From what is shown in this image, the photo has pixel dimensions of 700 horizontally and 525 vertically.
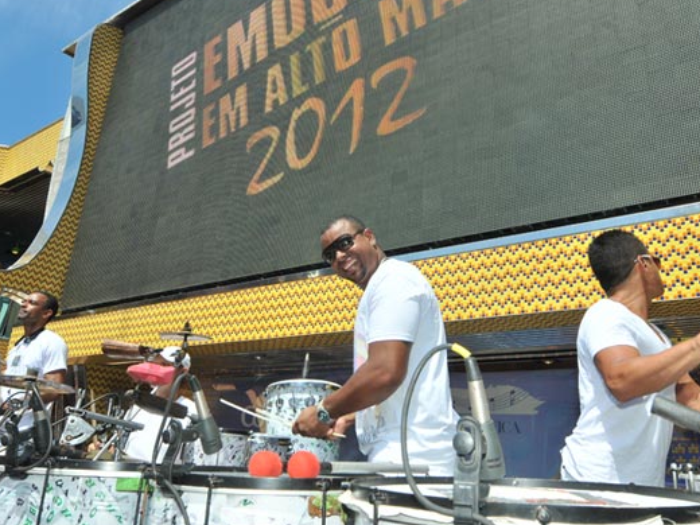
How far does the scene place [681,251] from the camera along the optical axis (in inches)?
118

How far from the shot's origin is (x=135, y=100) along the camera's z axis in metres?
7.31

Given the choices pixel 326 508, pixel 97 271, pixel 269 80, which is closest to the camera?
pixel 326 508

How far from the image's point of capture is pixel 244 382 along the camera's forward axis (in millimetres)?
6154

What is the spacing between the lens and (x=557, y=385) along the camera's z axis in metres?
4.15

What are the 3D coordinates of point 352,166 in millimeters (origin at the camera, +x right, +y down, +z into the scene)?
(14, -673, 4558)

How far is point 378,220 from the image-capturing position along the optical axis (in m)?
4.25

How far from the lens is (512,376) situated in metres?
4.33

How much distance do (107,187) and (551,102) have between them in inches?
200

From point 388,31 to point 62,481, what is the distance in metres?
3.80

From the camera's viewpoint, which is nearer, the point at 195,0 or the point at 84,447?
the point at 84,447

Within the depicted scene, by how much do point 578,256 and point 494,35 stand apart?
1.58 meters

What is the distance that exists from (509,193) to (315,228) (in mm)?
1521

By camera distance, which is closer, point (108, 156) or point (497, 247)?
point (497, 247)

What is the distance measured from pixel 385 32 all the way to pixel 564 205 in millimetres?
2120

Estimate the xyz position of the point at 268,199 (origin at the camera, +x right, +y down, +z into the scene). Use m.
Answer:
(-0.63, -0.49, 5.09)

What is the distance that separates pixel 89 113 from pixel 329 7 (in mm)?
3678

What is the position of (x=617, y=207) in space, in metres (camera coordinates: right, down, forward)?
(1.32, -0.27, 3.22)

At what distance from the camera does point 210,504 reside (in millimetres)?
1477

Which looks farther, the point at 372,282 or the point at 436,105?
the point at 436,105

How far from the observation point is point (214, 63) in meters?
6.41

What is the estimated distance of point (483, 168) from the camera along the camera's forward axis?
380 centimetres

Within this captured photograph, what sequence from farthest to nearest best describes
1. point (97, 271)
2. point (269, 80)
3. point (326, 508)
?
point (97, 271), point (269, 80), point (326, 508)
